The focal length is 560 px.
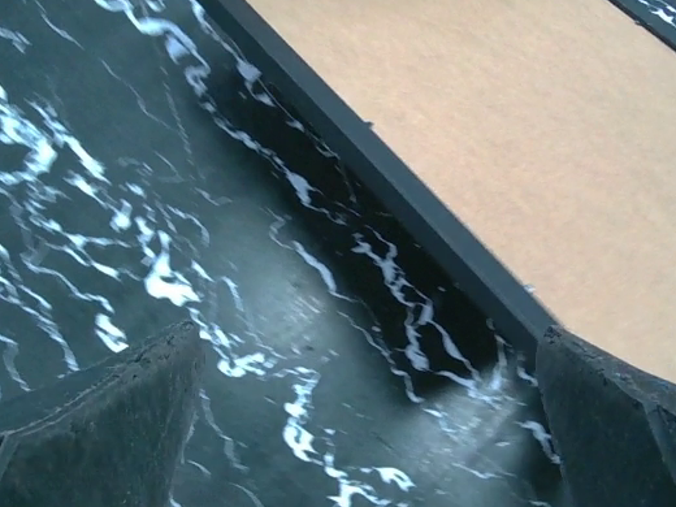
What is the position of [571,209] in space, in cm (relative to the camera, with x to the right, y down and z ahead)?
(12.0, -2.2, 28.1)

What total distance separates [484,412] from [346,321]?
126 mm

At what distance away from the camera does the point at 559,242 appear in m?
0.265

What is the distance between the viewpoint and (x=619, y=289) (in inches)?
10.02

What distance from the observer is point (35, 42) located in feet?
1.532

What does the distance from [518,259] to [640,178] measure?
0.392 feet

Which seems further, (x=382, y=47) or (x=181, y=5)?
(x=181, y=5)

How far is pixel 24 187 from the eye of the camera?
1.432 feet

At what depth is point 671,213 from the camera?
0.980ft

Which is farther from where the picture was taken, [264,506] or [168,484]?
[264,506]

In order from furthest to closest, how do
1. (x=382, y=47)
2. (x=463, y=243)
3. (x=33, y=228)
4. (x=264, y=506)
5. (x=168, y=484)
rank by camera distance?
(x=33, y=228) → (x=264, y=506) → (x=382, y=47) → (x=463, y=243) → (x=168, y=484)

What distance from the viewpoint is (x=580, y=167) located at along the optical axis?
305 mm

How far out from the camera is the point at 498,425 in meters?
0.418

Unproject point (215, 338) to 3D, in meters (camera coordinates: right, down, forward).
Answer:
(-0.089, 0.063, 0.419)

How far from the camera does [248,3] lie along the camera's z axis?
319 millimetres

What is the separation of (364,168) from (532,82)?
14.5cm

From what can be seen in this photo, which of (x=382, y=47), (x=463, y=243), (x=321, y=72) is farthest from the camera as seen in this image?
(x=382, y=47)

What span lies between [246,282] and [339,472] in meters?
0.156

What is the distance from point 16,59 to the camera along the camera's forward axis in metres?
0.462

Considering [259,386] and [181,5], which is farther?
[181,5]

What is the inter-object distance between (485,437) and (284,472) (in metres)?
0.152

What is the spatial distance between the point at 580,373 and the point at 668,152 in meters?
0.283

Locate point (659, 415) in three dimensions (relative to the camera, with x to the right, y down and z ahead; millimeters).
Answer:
(50, 25, 84)
